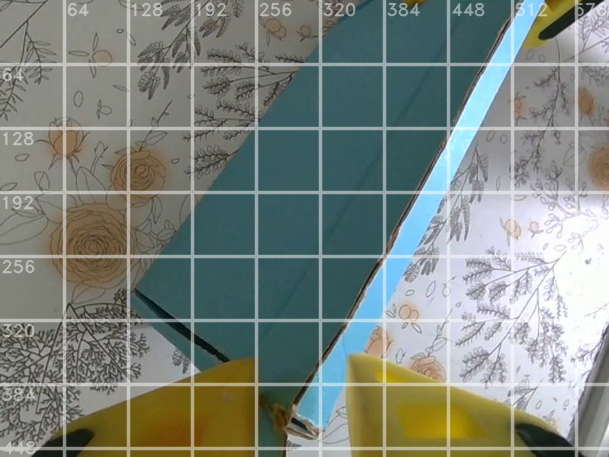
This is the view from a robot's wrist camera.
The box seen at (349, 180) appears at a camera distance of 4.9 inches.
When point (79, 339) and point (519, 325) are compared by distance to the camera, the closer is point (79, 339).
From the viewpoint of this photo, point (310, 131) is 6.7 inches away.
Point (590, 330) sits 12.4 inches from the camera.
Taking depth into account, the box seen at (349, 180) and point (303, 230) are 0.7 inches apart.
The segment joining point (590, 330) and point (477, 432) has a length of 12.1 inches.
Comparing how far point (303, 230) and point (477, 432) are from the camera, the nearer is point (477, 432).
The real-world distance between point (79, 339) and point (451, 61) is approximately 7.8 inches.
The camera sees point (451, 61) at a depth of 5.1 inches.
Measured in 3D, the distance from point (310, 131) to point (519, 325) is 8.4 inches.
